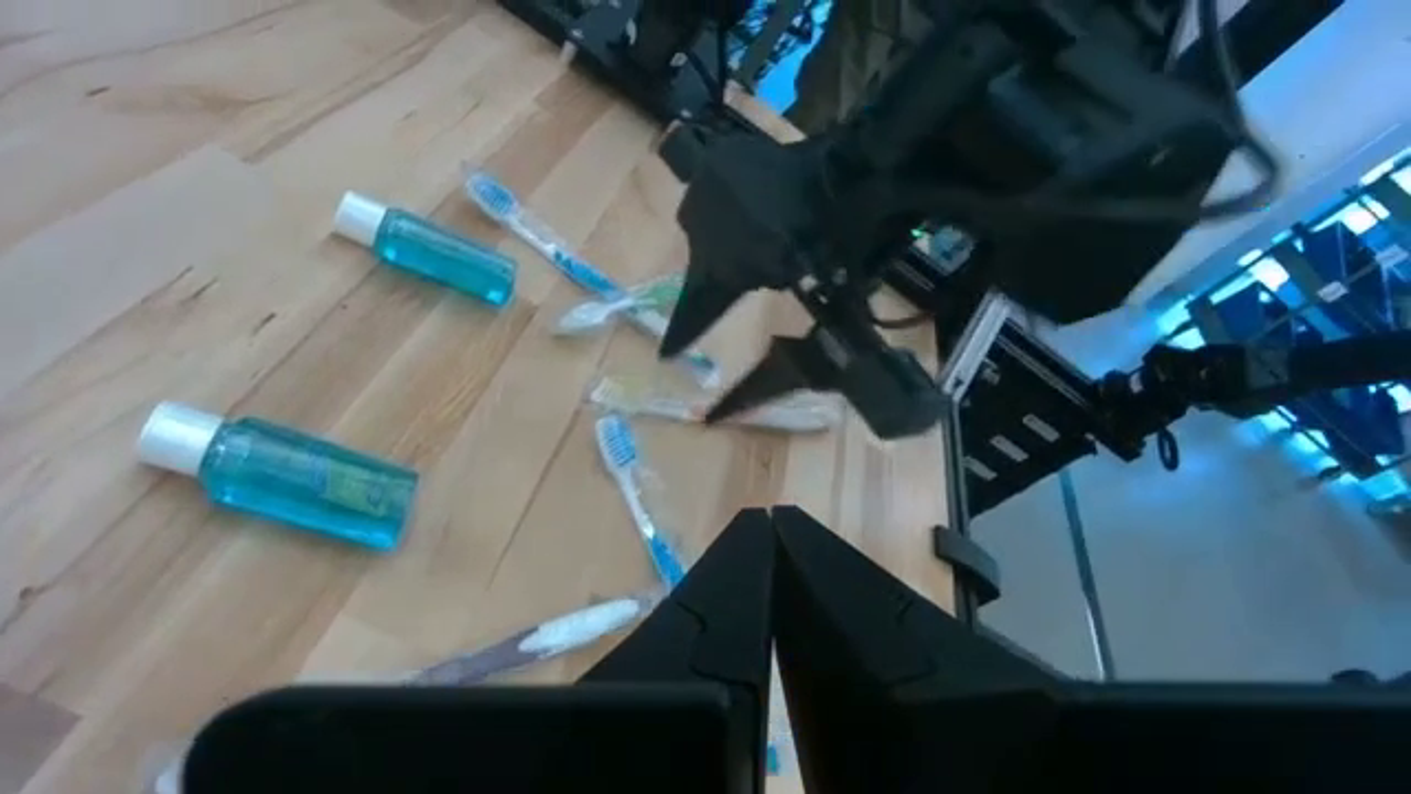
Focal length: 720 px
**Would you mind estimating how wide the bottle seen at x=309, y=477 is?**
About 3.3 cm.

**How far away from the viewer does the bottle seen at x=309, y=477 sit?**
26.1 cm or so.

